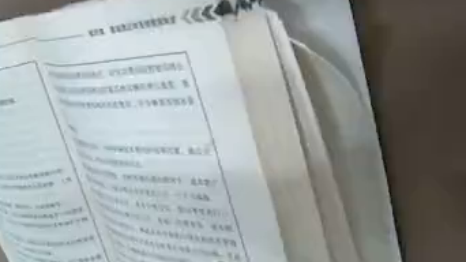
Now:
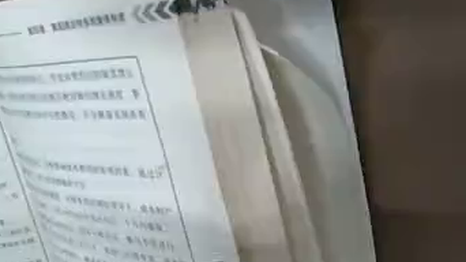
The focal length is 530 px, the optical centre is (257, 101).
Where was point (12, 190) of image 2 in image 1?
[67, 174]
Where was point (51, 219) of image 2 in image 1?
[107, 196]
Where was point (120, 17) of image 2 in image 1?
[171, 19]
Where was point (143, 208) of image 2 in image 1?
[193, 181]
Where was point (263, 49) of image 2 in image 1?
[292, 43]
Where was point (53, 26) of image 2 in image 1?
[112, 29]
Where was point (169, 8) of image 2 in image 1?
[214, 11]
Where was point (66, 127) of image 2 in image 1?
[118, 116]
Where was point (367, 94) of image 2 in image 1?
[381, 78]
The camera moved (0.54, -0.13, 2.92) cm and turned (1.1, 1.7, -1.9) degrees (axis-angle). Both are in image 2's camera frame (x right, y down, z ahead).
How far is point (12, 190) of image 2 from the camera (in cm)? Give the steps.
Match in image 1: (67, 174)
Lens distortion: small
Without the rotation = (67, 174) rotated by (-1.1, -1.7, 1.9) degrees = (46, 179)
Disparity in x = 46 - 12 = 34 px
Pixels from centre = 46 - 257 = -211 px
Depth = (focal length * move right - pixels from centre * move ahead) / disparity = (530 * 0.54 - (-211) * 2.92) / 34 = (286.2 - (-616.12)) / 34 = 902.32 / 34 = 26.5 cm
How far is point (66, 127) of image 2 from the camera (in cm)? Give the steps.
Match in image 1: (118, 116)
Lens distortion: small
Without the rotation = (118, 116) rotated by (-1.1, -1.7, 1.9) degrees = (100, 121)
Disparity in x = 100 - 66 = 34 px
Pixels from centre = 100 - 257 = -157 px
Depth = (focal length * move right - pixels from centre * move ahead) / disparity = (530 * 0.54 - (-157) * 2.92) / 34 = (286.2 - (-458.44)) / 34 = 744.64 / 34 = 21.9 cm
